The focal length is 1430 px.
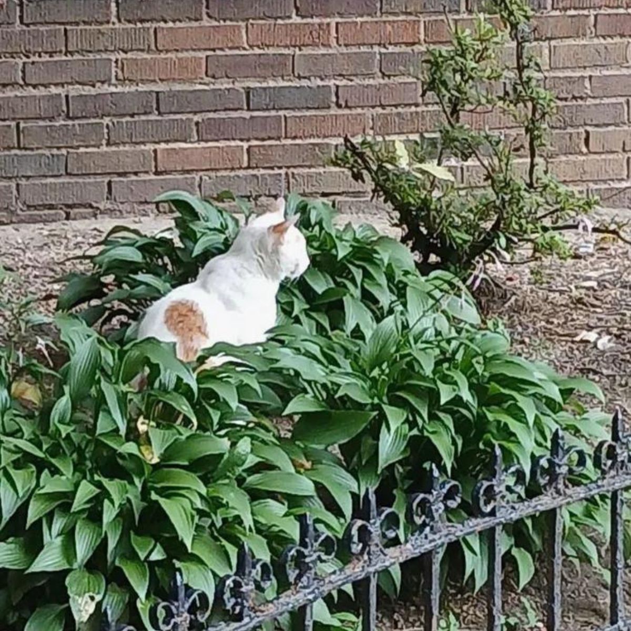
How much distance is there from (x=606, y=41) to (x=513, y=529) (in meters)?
4.30

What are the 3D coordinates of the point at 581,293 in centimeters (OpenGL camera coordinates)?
(113, 9, -608)

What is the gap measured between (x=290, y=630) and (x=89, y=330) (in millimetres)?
1074

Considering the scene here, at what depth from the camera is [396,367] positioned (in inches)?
152

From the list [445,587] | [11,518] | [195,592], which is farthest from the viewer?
[445,587]

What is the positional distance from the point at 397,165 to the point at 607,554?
200cm

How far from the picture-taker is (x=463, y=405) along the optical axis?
3.75 m

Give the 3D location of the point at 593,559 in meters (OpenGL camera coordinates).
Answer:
(0.73, -0.64, -3.75)

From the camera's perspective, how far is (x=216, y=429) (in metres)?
3.57

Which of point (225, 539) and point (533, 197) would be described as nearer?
point (225, 539)

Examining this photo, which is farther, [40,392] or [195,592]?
[40,392]

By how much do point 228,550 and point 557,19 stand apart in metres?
4.89

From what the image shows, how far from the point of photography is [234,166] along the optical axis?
24.0 ft

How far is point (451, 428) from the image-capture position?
3.68m

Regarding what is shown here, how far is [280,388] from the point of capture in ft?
12.7

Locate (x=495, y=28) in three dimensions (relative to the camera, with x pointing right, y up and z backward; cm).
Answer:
(76, 122, -608)

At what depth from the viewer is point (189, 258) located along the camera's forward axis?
5.05 metres

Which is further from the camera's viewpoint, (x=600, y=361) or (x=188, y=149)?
(x=188, y=149)

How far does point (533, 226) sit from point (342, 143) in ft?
6.89

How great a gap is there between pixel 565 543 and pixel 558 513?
2.52 feet

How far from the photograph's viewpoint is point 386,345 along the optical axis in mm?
4043

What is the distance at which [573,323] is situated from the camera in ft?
18.6

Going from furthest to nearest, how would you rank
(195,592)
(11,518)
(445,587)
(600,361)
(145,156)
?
(145,156) → (600,361) → (445,587) → (11,518) → (195,592)
